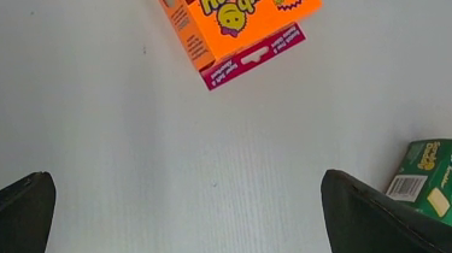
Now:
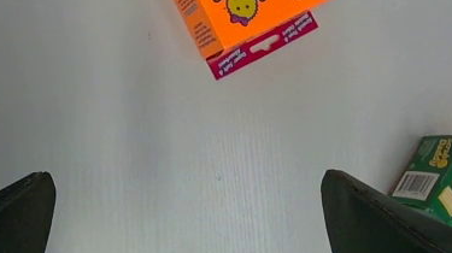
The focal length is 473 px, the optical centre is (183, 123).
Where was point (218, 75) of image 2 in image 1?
[211, 86]
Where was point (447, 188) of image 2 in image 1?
[435, 189]
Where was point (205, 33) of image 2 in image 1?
[197, 45]
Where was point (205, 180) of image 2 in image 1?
[201, 187]
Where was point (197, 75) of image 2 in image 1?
[190, 86]
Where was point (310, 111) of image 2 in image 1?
[300, 119]
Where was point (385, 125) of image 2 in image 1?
[373, 132]
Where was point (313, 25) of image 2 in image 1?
[301, 37]
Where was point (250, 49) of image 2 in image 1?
[241, 61]
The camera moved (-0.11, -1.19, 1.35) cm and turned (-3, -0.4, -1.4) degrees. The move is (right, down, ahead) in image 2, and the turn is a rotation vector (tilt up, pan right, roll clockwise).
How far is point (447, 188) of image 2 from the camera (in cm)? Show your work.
In image 1: (435, 189)
Lens distortion: small
Without the rotation = (435, 189) rotated by (3, 0.4, 1.4) degrees = (436, 170)
Shift in y = 170 - 188 = -18 px
Pixels from centre = 170 - 123 = 47 px
Depth = (focal length * move down - pixels from centre * move ahead) / shift = (473 * (-1.19) - 47 * 1.35) / (-18) = (-562.87 - 63.45) / (-18) = -626.32 / (-18) = 34.8 cm
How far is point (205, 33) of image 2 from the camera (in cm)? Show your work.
In image 1: (197, 45)
Lens distortion: small
Without the rotation = (197, 45) rotated by (3, 0.4, 1.4) degrees = (203, 20)
Shift in y = 20 - 33 = -13 px
Pixels from centre = 20 - 123 = -103 px
Depth = (focal length * move down - pixels from centre * move ahead) / shift = (473 * (-1.19) - (-103) * 1.35) / (-13) = (-562.87 - (-139.05)) / (-13) = -423.82 / (-13) = 32.6 cm
